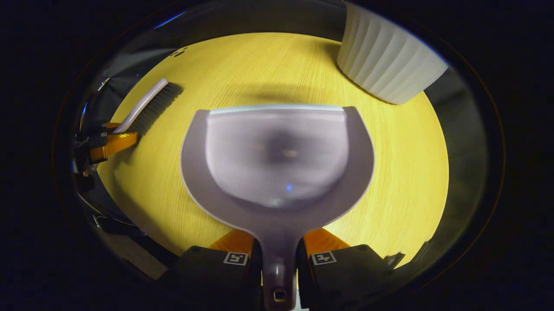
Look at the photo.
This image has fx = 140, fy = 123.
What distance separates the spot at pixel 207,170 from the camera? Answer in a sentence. It's roughly 6.1 inches from the lens.
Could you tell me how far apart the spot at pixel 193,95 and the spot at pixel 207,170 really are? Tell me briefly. Roughly 7.6 inches in a straight line.
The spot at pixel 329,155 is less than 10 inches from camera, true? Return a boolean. True
